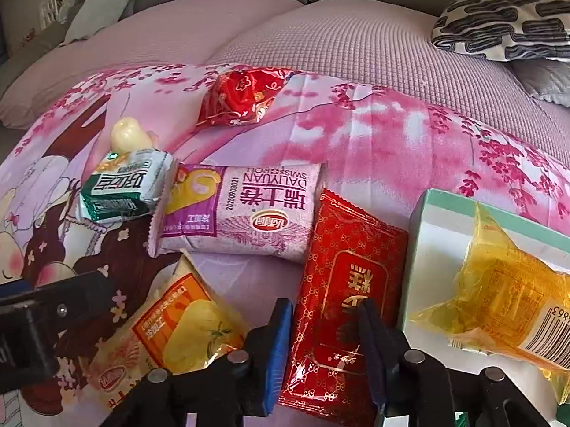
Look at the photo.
Relative to the white tray at (432, 206), the yellow-wrapped snack at (520, 299) is on the right in the image.
Carrying the yellow-wrapped snack at (520, 299) to the orange-and-yellow packet at (176, 334) means a horizontal move to the left in the frame.
the cartoon-print cloth at (383, 136) is the destination; in depth from the camera, the red packet at (348, 312) goes farther
